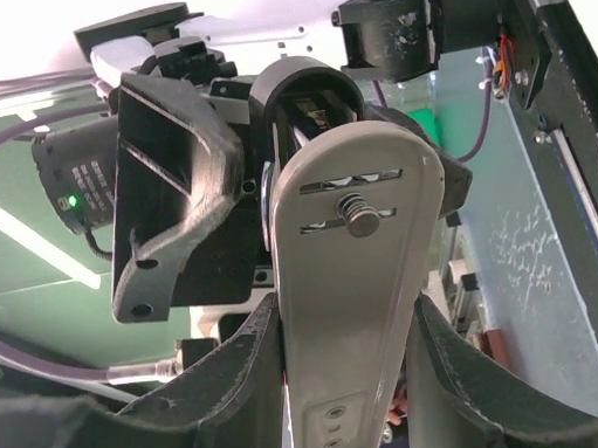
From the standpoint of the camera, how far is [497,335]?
2.291 ft

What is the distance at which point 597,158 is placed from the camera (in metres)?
0.33

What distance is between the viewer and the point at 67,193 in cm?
26.8

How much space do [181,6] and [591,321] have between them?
0.52 meters

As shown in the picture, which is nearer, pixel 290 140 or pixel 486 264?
pixel 290 140

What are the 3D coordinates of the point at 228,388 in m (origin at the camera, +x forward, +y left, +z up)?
(0.078, 0.011, -0.025)

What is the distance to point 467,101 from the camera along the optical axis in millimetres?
668

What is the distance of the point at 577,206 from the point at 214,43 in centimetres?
37.0

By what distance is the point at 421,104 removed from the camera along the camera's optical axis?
3.044 ft

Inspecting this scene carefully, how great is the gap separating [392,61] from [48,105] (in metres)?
0.70

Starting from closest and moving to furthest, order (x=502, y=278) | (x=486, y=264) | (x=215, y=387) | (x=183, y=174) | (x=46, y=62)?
(x=215, y=387) < (x=183, y=174) < (x=502, y=278) < (x=486, y=264) < (x=46, y=62)

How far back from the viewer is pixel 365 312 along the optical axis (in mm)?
123

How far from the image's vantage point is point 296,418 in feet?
0.47

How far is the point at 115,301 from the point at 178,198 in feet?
0.18

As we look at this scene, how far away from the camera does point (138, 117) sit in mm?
182

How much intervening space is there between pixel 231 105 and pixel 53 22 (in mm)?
739

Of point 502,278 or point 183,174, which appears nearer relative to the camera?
point 183,174

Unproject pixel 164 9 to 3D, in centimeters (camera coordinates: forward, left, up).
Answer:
(57.0, 14.4, 23.1)

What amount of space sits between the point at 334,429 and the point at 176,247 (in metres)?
0.08

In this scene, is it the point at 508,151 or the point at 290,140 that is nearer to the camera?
the point at 290,140

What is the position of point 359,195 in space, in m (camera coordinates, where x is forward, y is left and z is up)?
(0.100, -0.012, 0.006)

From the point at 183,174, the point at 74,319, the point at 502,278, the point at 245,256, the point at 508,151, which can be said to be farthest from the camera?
the point at 74,319

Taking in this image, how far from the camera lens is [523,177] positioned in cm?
48.9
